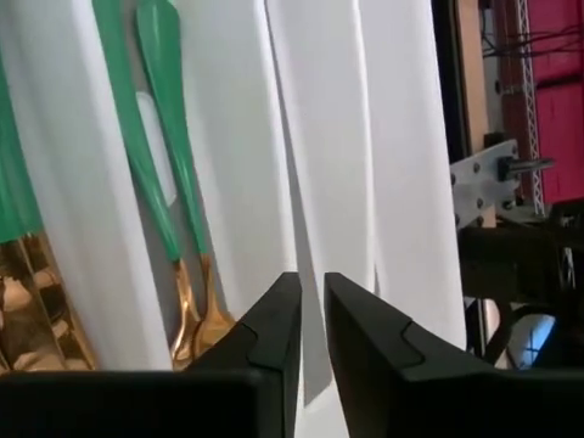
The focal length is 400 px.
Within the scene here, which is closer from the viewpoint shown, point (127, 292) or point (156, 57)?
point (127, 292)

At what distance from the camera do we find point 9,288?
0.102 m

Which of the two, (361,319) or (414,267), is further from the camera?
(414,267)

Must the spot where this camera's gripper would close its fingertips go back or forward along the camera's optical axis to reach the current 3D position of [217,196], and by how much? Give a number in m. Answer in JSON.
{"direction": "forward", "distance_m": 0.051}

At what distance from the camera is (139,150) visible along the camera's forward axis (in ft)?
0.438

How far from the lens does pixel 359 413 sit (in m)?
0.076

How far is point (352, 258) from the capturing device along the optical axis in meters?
0.207

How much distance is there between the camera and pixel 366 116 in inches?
7.33

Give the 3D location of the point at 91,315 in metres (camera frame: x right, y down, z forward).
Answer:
(-0.062, 0.030, 0.119)

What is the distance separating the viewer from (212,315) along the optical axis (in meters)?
0.157

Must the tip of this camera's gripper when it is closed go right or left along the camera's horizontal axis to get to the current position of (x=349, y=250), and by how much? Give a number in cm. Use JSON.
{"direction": "right", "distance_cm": 2.5}

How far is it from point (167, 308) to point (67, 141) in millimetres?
67

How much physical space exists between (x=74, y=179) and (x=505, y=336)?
336mm

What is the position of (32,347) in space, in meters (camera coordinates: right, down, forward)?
(-0.073, 0.036, 0.106)

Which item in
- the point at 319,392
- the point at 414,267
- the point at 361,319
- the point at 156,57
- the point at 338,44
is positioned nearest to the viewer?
the point at 361,319

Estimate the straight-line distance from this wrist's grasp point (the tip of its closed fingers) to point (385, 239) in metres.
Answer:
0.143

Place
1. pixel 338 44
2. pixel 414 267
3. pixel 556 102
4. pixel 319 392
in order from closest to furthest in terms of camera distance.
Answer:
pixel 338 44, pixel 319 392, pixel 414 267, pixel 556 102

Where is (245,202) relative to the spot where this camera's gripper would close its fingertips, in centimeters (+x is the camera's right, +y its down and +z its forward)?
(-2.4, -2.7, 5.0)

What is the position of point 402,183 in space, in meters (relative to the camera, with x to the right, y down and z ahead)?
(0.063, -0.021, 0.229)

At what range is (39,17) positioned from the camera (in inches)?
3.84

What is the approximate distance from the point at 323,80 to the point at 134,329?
0.450 feet

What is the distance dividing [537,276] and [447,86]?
155mm

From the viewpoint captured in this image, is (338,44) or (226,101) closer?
(226,101)

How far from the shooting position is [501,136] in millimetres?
399

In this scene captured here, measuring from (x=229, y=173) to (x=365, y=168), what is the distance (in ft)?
0.229

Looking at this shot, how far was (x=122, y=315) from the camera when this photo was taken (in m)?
0.117

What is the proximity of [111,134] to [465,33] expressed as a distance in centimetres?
33.6
